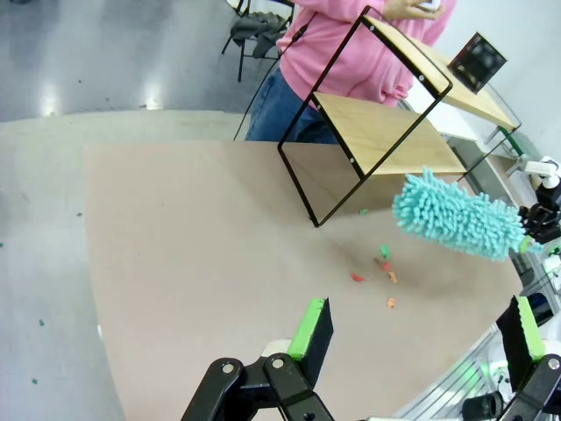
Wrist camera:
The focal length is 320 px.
I need to know: is the spot at pixel (43, 358) over 170 cm from the camera? Reply YES or NO.

NO

the spot at pixel (73, 153) or the spot at pixel (133, 320) nearer to camera
Answer in a sentence.

Of the spot at pixel (133, 320) and the spot at pixel (73, 153), the one nearer the lens is the spot at pixel (133, 320).

Give me the direct distance from the spot at pixel (133, 320) to the spot at pixel (226, 336). Answer in a sentence.

Measured in 3D, the distance from the spot at pixel (133, 320) to the spot at pixel (226, 336) is 15.1 cm.

The spot at pixel (104, 246) is how far from the camera? Answer in a sentence.

The spot at pixel (104, 246) sits 41.9 cm from the camera.

